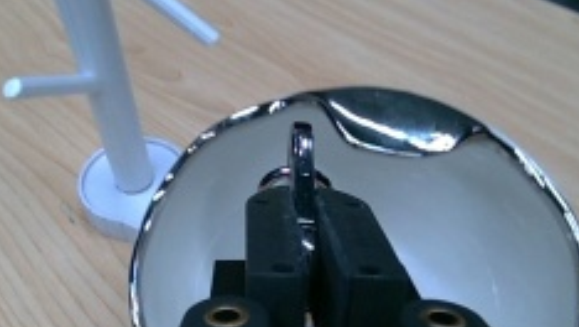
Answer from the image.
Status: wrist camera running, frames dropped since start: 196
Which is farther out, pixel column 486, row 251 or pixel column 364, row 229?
pixel column 486, row 251
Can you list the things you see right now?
I see a shiny round object with a chrome rim, a white stand with pegs, a wood-grain surface and my black gripper jaws.
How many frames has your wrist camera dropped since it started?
My wrist camera has dropped 196 frames since it started.
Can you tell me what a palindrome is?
A palindrome is a word or phrase that reads the same forwards and backwards, such as "level".
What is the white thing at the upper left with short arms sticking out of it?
A stand with pegs
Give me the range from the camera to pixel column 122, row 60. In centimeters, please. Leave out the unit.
22.3
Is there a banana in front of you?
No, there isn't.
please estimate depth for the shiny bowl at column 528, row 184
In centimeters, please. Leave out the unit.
15.7
